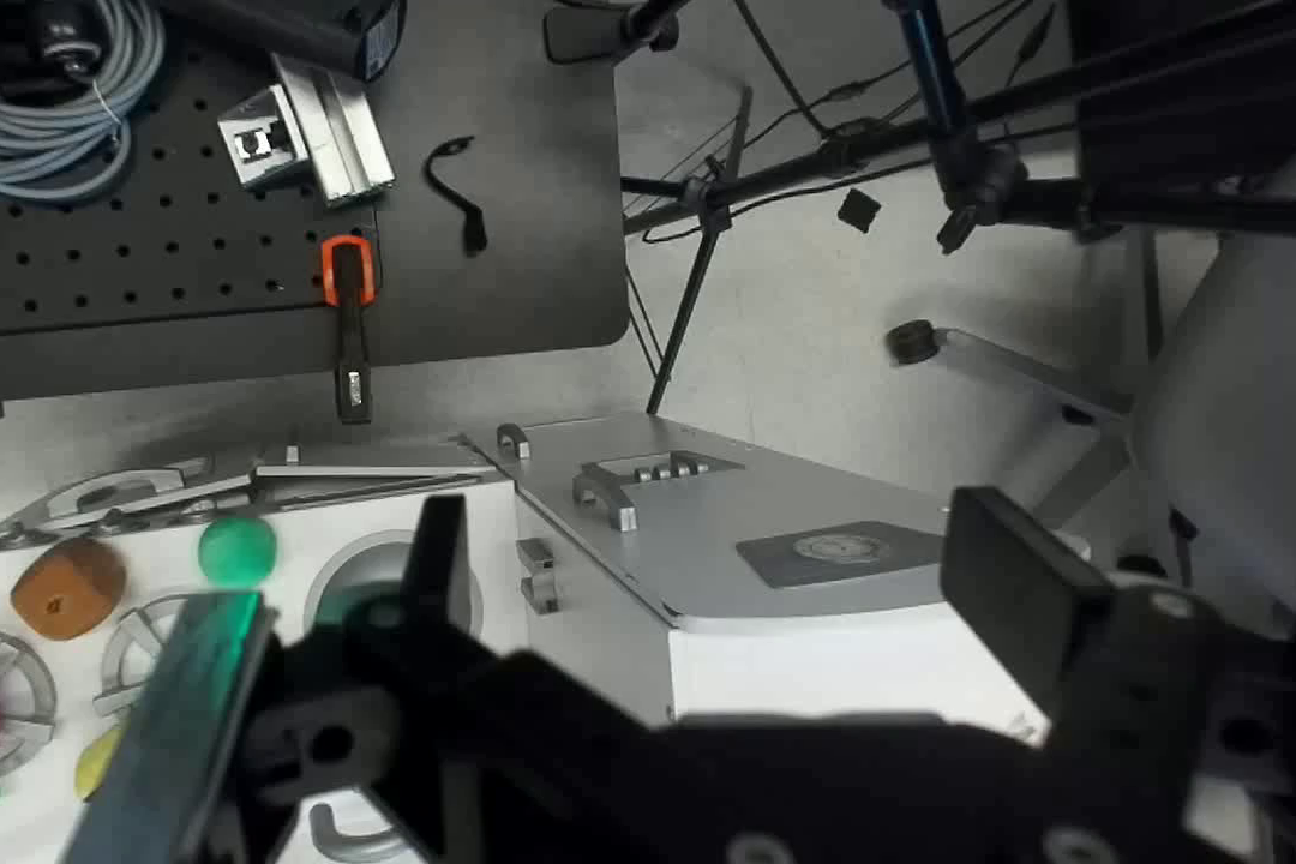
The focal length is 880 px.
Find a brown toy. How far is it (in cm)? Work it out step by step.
Pixel: (65, 595)
Opposite edges: (41, 555), (100, 622)
Size in pixels = sqrt((100 - 41)^2 + (622 - 555)^2) = 89 px
True size ≈ 6.9 cm
Depth = focal length * true size / size in pixels = 880 * 6.9 / 89 = 68.2 cm
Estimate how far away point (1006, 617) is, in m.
0.14
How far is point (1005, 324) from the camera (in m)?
1.38
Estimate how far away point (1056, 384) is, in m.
1.27
